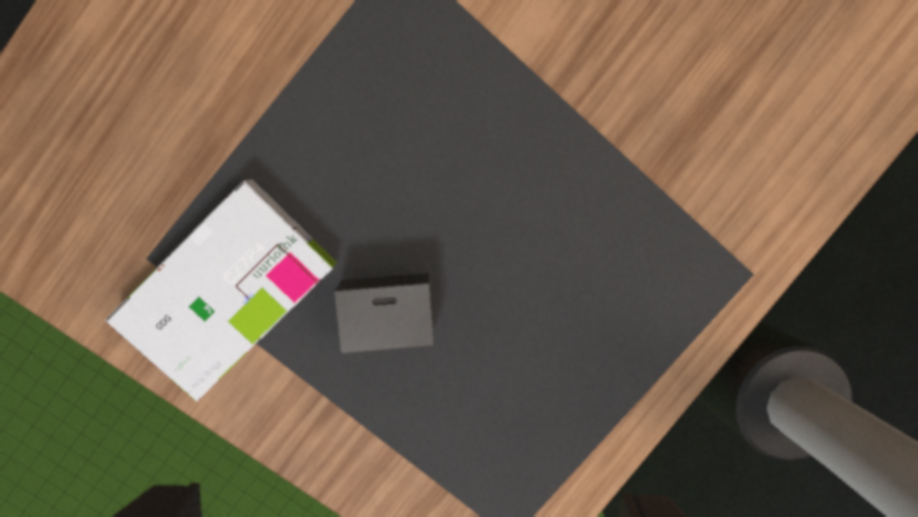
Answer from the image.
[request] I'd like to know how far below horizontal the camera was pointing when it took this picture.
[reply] 80 degrees
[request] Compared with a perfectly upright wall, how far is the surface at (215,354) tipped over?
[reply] 90 degrees
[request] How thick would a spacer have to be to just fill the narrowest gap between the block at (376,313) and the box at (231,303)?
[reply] 1 centimeter
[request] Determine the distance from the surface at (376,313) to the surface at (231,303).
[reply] 10 centimeters
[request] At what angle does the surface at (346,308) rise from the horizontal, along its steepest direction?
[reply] 0 degrees
